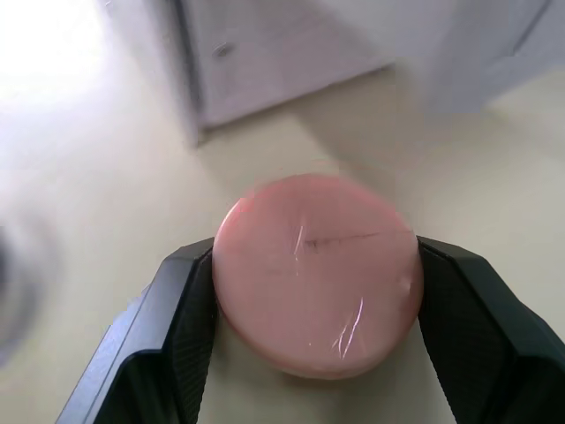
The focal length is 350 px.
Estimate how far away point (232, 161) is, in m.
0.125
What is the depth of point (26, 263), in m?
0.100
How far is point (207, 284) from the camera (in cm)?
8.7
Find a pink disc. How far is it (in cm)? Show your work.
Position in the image: (319, 280)
Edges: (229, 212), (404, 335)
Size in the image = √((404 − 229)² + (335 − 212)²) = 214 px
Real size ≈ 5.4 cm
Distance = focal length × real size ÷ size in the image = 350 × 5.4 ÷ 214 = 8.8 cm
